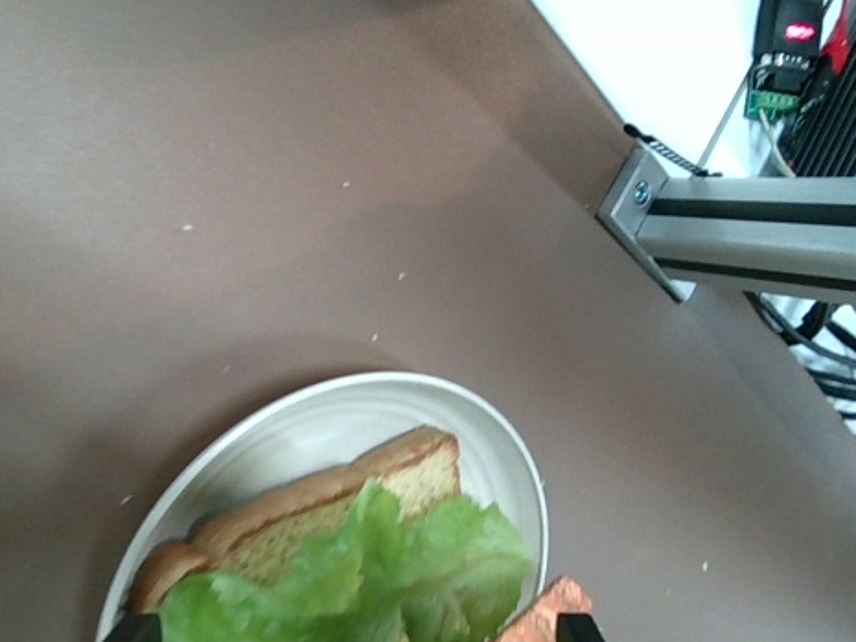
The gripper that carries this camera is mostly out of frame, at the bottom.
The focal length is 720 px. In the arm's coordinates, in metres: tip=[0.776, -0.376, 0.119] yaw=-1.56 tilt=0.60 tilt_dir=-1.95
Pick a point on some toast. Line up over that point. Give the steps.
Toast: pixel (254, 539)
Going straight down, the gripper lands at: (211, 464)
Offset right in the image: about 0.007 m
Offset up in the image: about -0.023 m
Image right, in the arm's axes = (cos(yaw), sin(yaw)) = (cos(-1.56), sin(-1.56)) = (0.011, -1.000)
Image up, in the arm's axes = (-sin(yaw), cos(yaw)) = (1.000, 0.011)
Move = offset right * image right + offset up * image up = 0.007 * (0.011, -1.000) + (-0.023) * (1.000, 0.011) = (-0.023, -0.007) m
Goal = tip + move = (0.776, -0.376) + (-0.023, -0.007) = (0.753, -0.383) m
Distance to move = sqrt((-0.023)^2 + (-0.007)^2) = 0.024 m
Lined up before the move (within 0.02 m)? 0.024 >= 0.02, so no
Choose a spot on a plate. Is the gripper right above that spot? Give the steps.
Plate: pixel (319, 427)
Going straight down, the gripper lands at: (211, 464)
Offset right in the image: about 0.044 m
Offset up in the image: about 0.003 m
Image right, in the arm's axes = (cos(yaw), sin(yaw)) = (cos(-1.56), sin(-1.56)) = (0.011, -1.000)
Image up, in the arm's axes = (-sin(yaw), cos(yaw)) = (1.000, 0.011)
Move = offset right * image right + offset up * image up = 0.044 * (0.011, -1.000) + 0.003 * (1.000, 0.011) = (0.003, -0.044) m
Goal = tip + move = (0.776, -0.376) + (0.003, -0.044) = (0.779, -0.420) m
Distance to move = sqrt(0.003^2 + (-0.044)^2) = 0.044 m
Lined up (within 0.02 m)? 0.044 >= 0.02, so no
